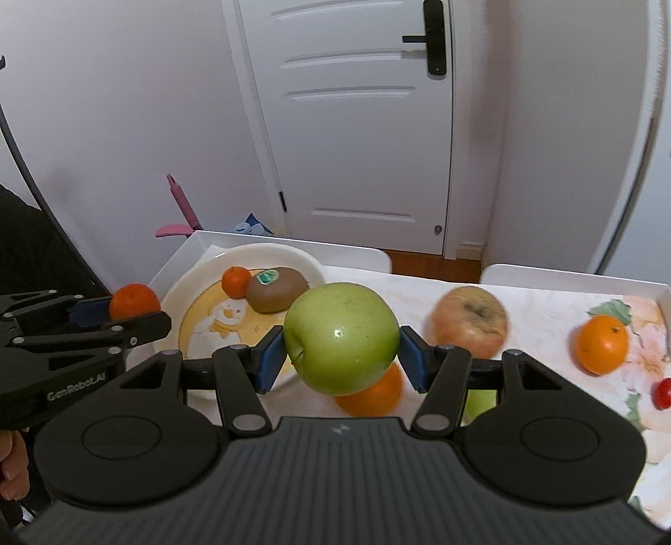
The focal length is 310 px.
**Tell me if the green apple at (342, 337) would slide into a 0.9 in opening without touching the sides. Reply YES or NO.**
NO

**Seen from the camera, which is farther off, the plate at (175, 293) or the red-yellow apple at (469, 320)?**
The plate

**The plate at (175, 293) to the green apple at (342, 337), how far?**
11.5 in

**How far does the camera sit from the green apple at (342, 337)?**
4.5 in

